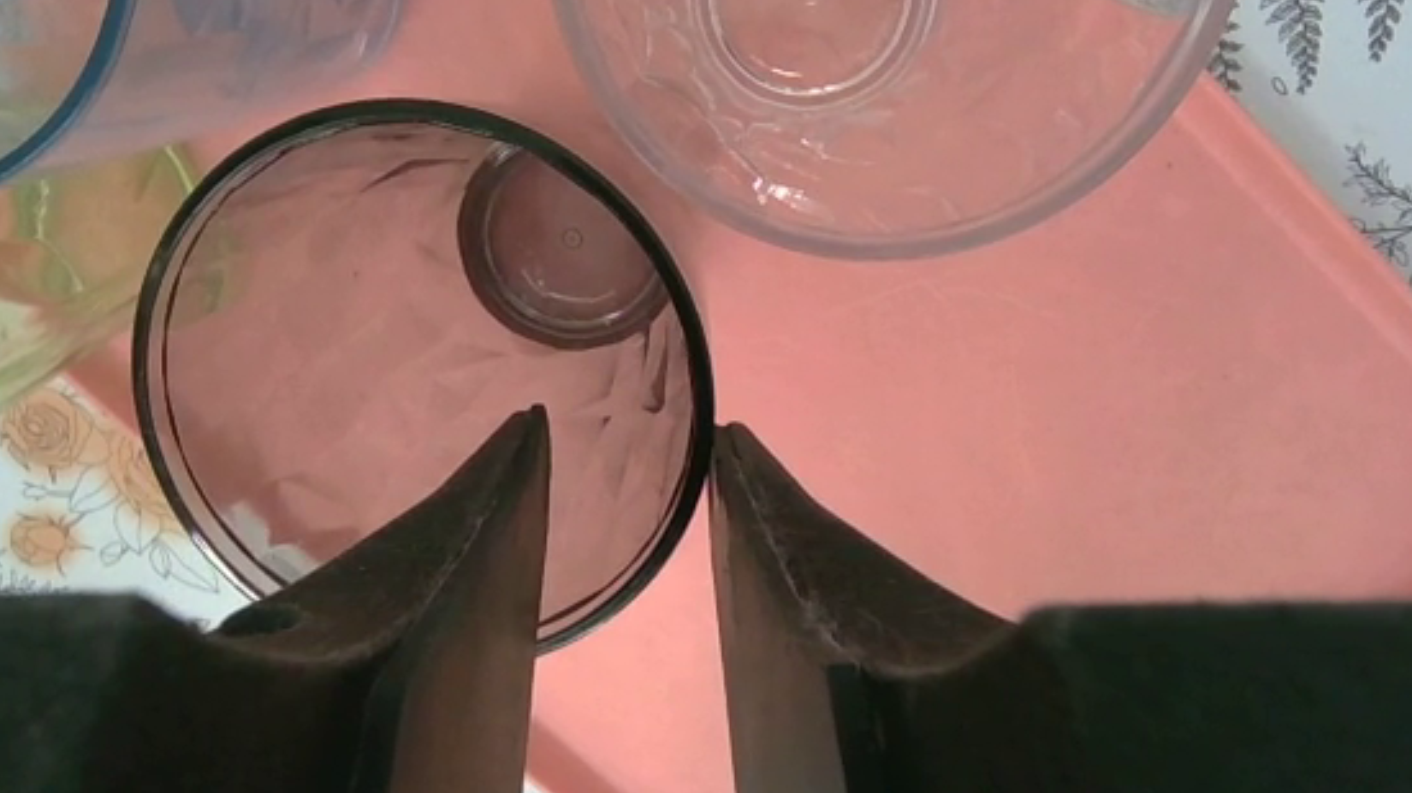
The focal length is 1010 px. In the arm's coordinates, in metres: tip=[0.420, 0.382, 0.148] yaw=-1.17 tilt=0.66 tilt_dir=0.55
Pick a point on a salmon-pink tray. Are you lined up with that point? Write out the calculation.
Salmon-pink tray: at (1174, 391)
Spot straight below the gripper: (689, 280)
Error right in the picture ≈ 0.129 m
Error up in the picture ≈ -0.028 m
Picture right, in the arm's axes = (cos(yaw), sin(yaw)) = (cos(-1.17), sin(-1.17)) = (0.390, -0.921)
Picture up, in the arm's axes = (-sin(yaw), cos(yaw)) = (0.921, 0.390)
Move = error right × picture right + error up × picture up = 0.129 × (0.390, -0.921) + (-0.028) × (0.921, 0.390) = (0.025, -0.130) m
Goal = tip + move = (0.420, 0.382) + (0.025, -0.130) = (0.445, 0.252) m
Distance to move = √(0.025² + (-0.130)²) = 0.132 m
Lined up (within 0.02 m)? 0.132 ≥ 0.02, so no
